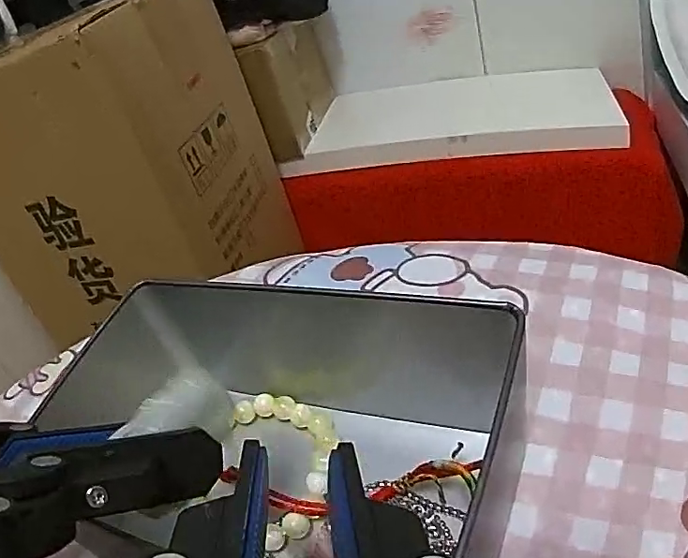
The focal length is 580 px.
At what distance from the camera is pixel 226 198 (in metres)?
0.880

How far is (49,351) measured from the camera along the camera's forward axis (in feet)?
3.468

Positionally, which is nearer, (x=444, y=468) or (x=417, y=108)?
(x=444, y=468)

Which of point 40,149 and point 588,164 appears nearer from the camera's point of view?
point 40,149

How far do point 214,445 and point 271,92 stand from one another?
0.975 metres

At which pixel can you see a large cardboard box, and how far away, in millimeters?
(107, 147), 702 millimeters

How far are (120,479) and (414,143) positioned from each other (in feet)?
3.304

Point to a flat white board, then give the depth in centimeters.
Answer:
(468, 119), 107.7 centimeters

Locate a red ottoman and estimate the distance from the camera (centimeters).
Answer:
(482, 194), 103.6 centimeters

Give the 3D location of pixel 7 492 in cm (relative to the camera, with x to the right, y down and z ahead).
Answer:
(-6.0, 3.8, 8.7)

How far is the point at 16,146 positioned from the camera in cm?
72.3

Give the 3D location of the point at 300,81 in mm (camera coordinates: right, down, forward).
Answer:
(-83, -400, 1128)

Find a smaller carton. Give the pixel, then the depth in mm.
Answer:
(285, 81), 1059 mm

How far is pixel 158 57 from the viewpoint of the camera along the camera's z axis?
0.725m

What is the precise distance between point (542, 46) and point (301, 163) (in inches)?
23.66

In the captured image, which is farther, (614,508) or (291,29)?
(291,29)

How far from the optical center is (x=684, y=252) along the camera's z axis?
1.082 meters

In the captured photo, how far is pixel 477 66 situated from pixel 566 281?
3.680ft

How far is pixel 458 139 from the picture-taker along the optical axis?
1.033 meters

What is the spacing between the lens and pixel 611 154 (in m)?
0.947

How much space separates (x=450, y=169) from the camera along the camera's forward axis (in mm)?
1028
